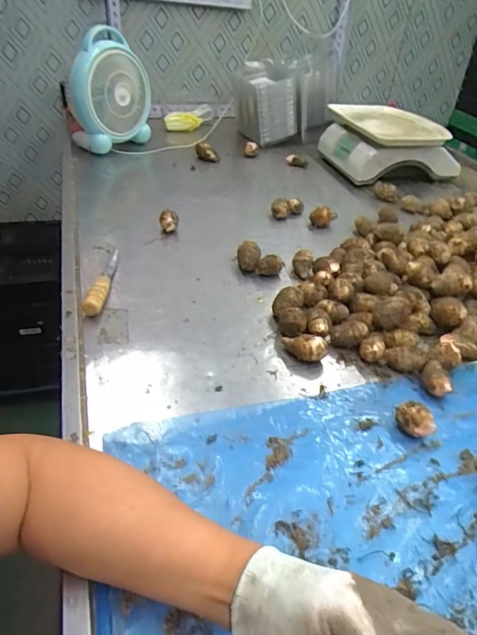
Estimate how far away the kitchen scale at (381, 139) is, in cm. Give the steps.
Opposite edges: (318, 150), (451, 154)
Physical span parallel to the image plane ~ 33.6 cm
Apparent span = sqrt((451 - 318)**2 + (154 - 150)**2) = 133 px
Focal length ~ 450 px
Distance from the camera = focal length * physical span / apparent span = 450 * 33.6 / 133 = 113.7 cm
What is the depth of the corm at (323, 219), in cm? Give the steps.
Opposite edges: (309, 216), (336, 216)
Physical span parallel to the image plane ~ 5.5 cm
Apparent span = 336 - 309 = 27 px
Distance from the camera = focal length * physical span / apparent span = 450 * 5.5 / 27 = 91.7 cm
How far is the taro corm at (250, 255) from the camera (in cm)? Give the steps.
Opposite edges: (248, 240), (248, 273)
Physical span parallel to the image plane ~ 5.6 cm
Apparent span = 273 - 240 = 33 px
Distance from the camera = focal length * physical span / apparent span = 450 * 5.6 / 33 = 76.4 cm
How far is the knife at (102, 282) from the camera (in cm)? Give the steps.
Opposite edges: (118, 250), (86, 316)
Physical span parallel to the image plane ~ 11.3 cm
Apparent span = sqrt((118 - 86)**2 + (316 - 250)**2) = 73 px
Distance from the camera = focal length * physical span / apparent span = 450 * 11.3 / 73 = 69.7 cm
